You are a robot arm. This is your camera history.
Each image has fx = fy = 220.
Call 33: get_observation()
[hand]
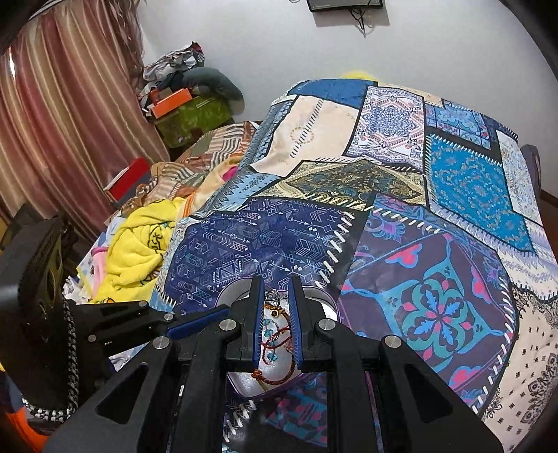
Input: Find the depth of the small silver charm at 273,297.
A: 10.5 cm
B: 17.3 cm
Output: B
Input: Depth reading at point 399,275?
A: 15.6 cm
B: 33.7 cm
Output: A
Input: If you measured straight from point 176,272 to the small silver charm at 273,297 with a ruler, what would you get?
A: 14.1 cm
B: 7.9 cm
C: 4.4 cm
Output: A
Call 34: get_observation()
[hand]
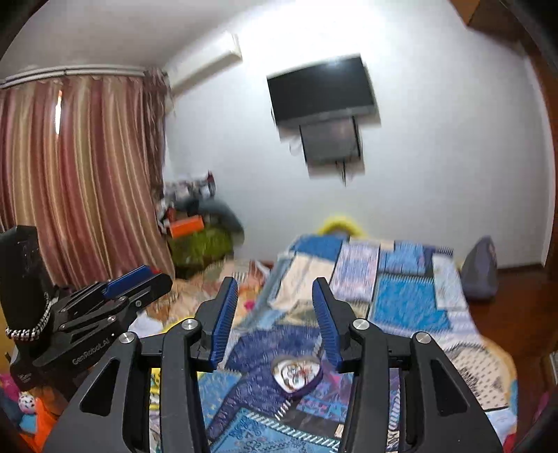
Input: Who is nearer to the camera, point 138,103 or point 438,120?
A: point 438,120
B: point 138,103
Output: A
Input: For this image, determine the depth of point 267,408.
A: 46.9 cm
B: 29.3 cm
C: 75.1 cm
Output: B
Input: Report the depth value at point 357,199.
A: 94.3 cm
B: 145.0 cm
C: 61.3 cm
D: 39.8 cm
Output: B
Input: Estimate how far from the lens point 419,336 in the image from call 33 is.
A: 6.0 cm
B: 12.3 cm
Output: B
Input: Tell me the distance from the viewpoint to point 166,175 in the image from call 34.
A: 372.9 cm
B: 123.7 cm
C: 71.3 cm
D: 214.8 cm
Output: D
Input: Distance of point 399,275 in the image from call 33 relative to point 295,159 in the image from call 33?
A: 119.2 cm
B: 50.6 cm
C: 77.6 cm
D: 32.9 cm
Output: D
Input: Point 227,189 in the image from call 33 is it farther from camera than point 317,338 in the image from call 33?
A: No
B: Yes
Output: B
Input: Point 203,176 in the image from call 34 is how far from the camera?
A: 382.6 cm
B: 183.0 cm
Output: B
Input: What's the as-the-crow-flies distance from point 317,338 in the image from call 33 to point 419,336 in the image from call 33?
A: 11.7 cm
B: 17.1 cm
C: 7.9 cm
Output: A
